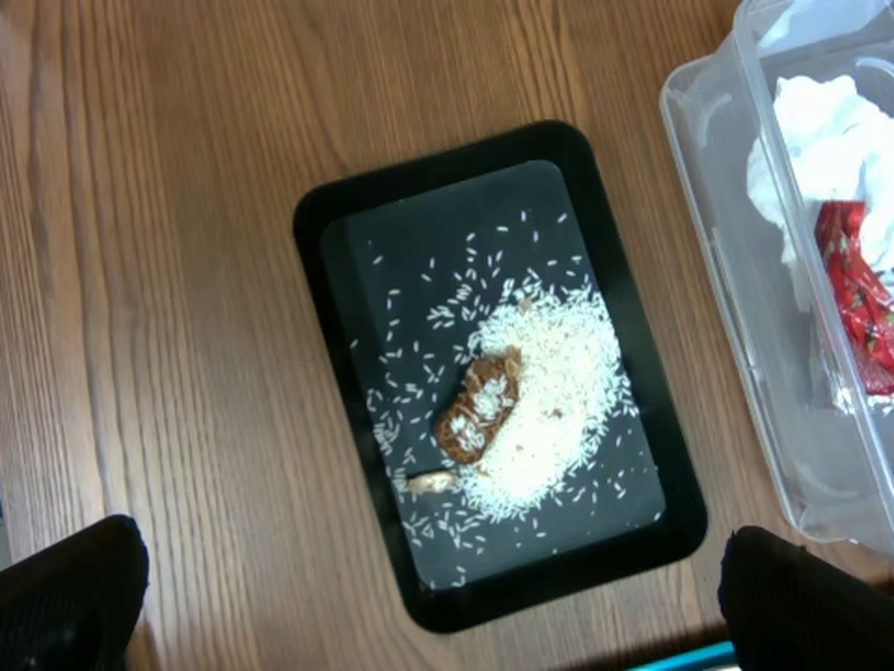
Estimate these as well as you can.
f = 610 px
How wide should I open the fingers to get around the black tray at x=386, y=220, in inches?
Around 7.8in across.
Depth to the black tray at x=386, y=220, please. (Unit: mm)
It's roughly 396mm from the lens.
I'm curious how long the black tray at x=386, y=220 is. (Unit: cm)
Looks like 28.7cm.
